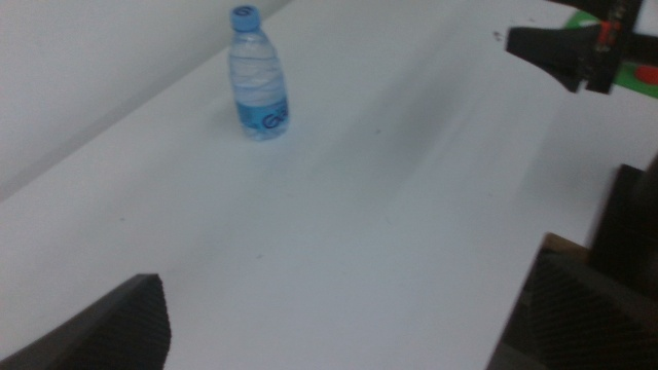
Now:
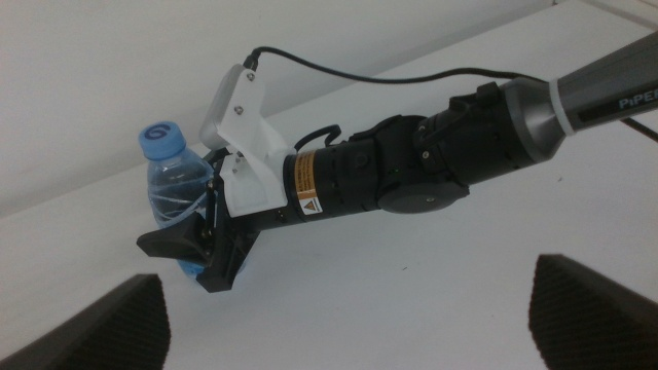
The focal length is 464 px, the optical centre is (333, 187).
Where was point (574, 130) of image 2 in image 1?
moved
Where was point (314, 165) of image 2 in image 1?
moved
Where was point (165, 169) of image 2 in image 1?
moved
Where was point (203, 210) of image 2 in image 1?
moved
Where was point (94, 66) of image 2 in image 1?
out of view
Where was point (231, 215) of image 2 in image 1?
moved
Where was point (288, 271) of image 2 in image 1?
hidden
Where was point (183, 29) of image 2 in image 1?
out of view
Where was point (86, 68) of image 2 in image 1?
out of view
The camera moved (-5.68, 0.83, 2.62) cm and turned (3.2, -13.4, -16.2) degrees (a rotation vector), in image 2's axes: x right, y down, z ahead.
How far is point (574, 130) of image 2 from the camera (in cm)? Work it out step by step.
Match in image 1: it moved, so can't triangulate
Depth by eye: about 29.0 cm
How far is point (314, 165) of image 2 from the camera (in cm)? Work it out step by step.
Match in image 1: it moved, so can't triangulate
Depth by eye: about 35.1 cm
